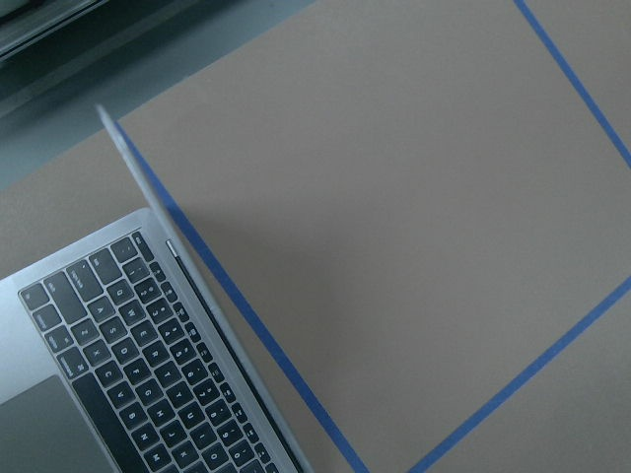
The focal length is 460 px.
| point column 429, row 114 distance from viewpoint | 0.432 m |
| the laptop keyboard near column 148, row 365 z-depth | 0.347 m |
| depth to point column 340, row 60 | 0.422 m |
